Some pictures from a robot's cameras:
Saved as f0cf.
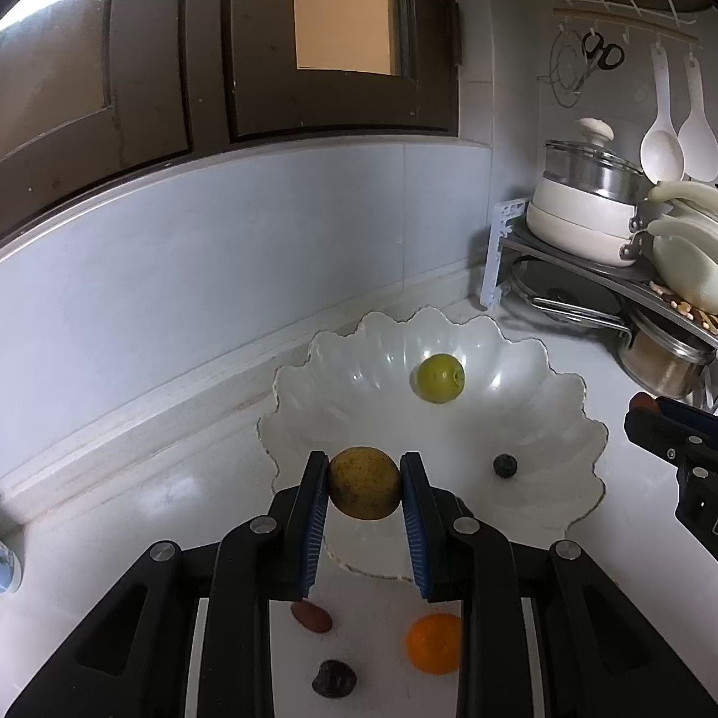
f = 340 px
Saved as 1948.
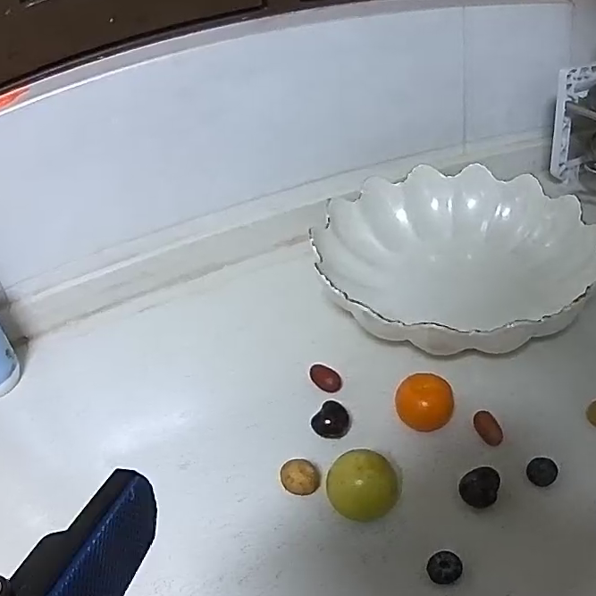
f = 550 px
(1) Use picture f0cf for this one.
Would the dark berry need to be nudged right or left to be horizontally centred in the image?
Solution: Left.
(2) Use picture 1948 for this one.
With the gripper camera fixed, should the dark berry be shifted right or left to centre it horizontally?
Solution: Left.
